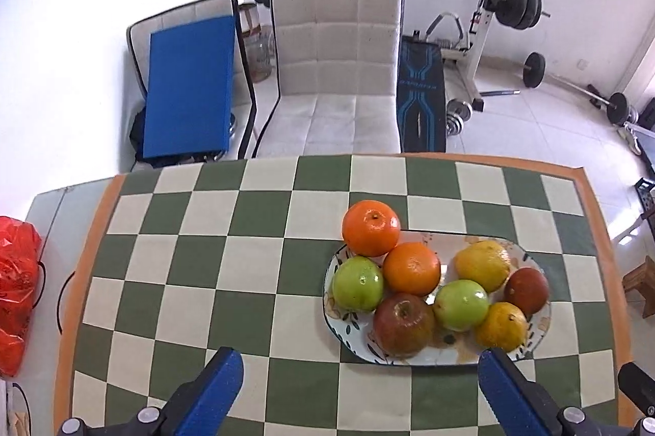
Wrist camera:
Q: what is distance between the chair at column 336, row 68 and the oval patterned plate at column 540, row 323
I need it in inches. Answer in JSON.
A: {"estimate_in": 36.0}
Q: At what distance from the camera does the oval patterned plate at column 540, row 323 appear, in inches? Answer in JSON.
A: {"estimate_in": 12.7}
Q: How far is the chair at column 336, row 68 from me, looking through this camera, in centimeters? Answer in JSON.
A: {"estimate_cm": 85.8}
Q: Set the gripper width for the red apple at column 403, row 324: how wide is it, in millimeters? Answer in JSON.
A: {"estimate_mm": 61}
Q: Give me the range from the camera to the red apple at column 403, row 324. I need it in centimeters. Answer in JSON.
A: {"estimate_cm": 28.1}
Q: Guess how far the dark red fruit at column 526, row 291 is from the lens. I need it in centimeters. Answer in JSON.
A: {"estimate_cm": 30.5}
